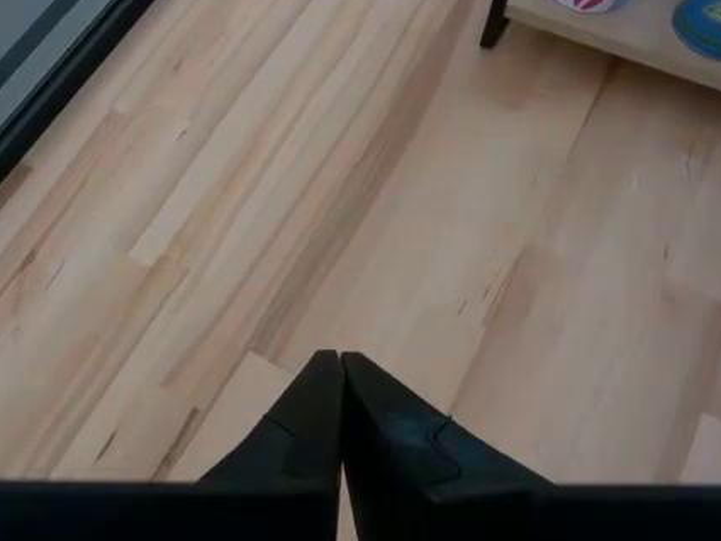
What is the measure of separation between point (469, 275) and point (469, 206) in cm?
5.6

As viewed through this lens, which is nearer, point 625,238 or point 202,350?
point 202,350

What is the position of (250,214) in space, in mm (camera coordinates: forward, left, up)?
(413, 84, 42)

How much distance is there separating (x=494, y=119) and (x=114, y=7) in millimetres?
343

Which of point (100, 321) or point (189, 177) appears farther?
point (189, 177)

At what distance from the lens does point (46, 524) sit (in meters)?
0.032

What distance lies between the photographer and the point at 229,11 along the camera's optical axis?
491mm

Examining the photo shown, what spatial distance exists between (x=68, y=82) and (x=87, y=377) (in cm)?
25.6

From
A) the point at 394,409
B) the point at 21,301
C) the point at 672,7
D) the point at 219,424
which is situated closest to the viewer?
the point at 394,409

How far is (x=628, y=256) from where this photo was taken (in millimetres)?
408

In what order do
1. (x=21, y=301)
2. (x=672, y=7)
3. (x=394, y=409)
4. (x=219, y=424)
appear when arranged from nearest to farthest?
(x=394, y=409)
(x=219, y=424)
(x=21, y=301)
(x=672, y=7)

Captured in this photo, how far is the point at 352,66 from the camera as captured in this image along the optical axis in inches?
18.43

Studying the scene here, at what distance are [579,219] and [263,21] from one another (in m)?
0.313

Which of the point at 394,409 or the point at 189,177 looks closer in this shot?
the point at 394,409

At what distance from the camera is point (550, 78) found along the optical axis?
1.533 ft

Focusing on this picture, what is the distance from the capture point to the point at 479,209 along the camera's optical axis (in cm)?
41.9

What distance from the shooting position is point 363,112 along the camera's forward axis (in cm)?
45.1

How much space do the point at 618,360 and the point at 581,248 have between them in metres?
0.082

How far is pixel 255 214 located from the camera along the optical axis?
413mm

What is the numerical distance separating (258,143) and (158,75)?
0.116 m

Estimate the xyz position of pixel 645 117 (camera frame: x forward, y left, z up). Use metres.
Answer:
(0.454, -0.219, 0.118)

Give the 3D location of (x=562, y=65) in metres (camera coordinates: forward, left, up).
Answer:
(0.473, -0.163, 0.167)

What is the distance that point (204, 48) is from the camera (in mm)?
474
